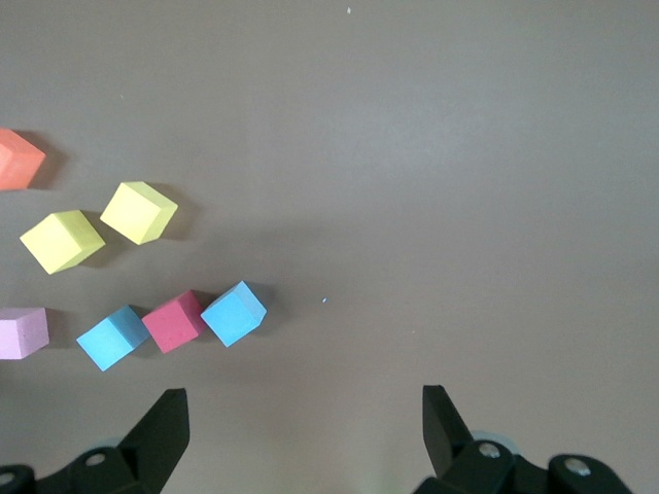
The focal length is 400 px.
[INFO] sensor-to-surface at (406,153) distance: 0.567 m
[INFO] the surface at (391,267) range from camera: 0.596 m
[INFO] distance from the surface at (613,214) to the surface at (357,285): 0.387 m
